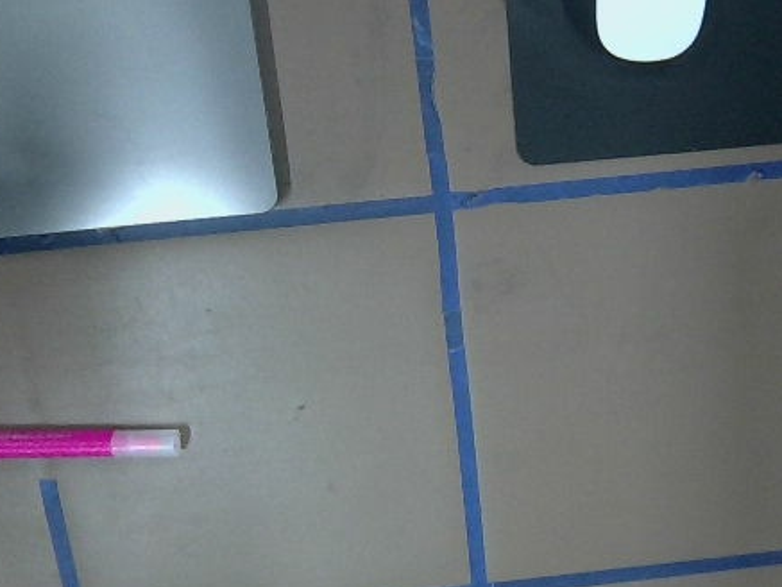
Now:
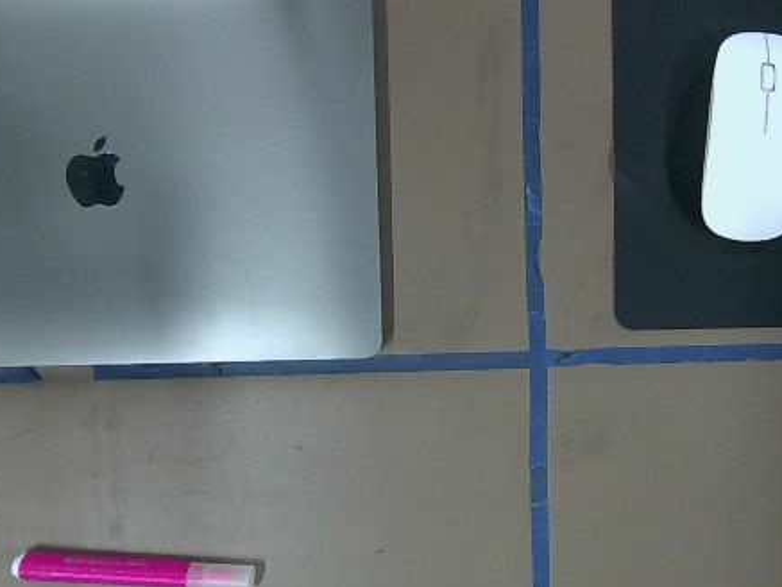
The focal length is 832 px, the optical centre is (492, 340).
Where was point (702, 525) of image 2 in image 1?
[619, 359]
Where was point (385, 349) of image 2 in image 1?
[283, 203]
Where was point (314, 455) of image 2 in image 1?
[223, 316]
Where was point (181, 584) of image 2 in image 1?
[108, 452]
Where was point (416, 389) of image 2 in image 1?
[319, 242]
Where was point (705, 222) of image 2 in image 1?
[603, 45]
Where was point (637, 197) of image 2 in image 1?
[532, 23]
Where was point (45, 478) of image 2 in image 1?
out of view
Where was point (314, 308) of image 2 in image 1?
[203, 165]
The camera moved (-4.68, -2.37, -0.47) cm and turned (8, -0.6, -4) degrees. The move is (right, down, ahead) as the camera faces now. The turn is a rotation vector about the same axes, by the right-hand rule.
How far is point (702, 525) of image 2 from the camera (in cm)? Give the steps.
Match in image 1: (619, 359)
Lens distortion: small
Without the rotation = (619, 359) rotated by (-8, 0.6, 4) degrees = (624, 486)
Disparity in x = 624 − 702 = -78 px
Pixels from centre = 624 − 492 = 132 px
Depth = (focal length × move right − pixels from centre × move ahead) ÷ disparity = (832 × (-4.68) − 132 × (-0.47)) ÷ (-78) = (-3893.76 − (-62.04)) ÷ (-78) = -3831.72 ÷ (-78) = 49.1 cm
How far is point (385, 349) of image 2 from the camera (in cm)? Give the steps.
Match in image 1: (283, 203)
Lens distortion: small
Without the rotation = (283, 203) rotated by (-8, 0.6, 4) degrees = (301, 307)
Disparity in x = 301 − 385 = -84 px
Pixels from centre = 301 − 492 = -191 px
Depth = (focal length × move right − pixels from centre × move ahead) ÷ disparity = (832 × (-4.68) − (-191) × (-0.47)) ÷ (-84) = (-3893.76 − 89.77) ÷ (-84) = -3983.53 ÷ (-84) = 47.4 cm
